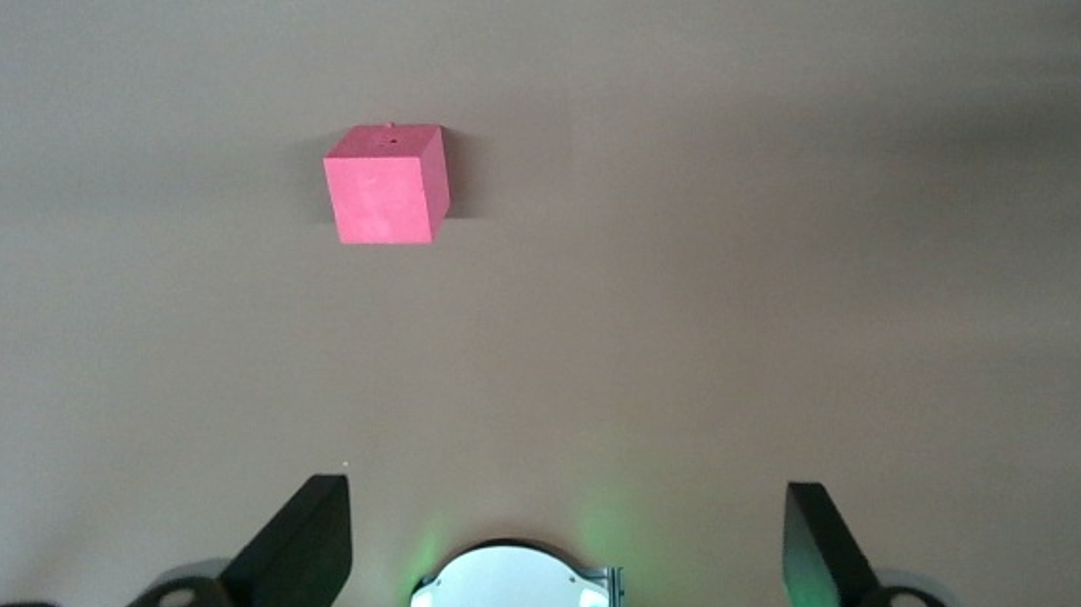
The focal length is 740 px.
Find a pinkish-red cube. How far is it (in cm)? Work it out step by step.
Position in the image: (389, 187)
Opposite edges: (387, 124), (387, 244)
Size in pixels = 244 - 124 = 120 px
True size: about 8.0 cm
Depth = focal length * true size / size in pixels = 740 * 8.0 / 120 = 49.3 cm
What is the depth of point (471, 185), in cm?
51.6
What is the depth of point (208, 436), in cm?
61.9
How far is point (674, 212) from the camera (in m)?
0.525
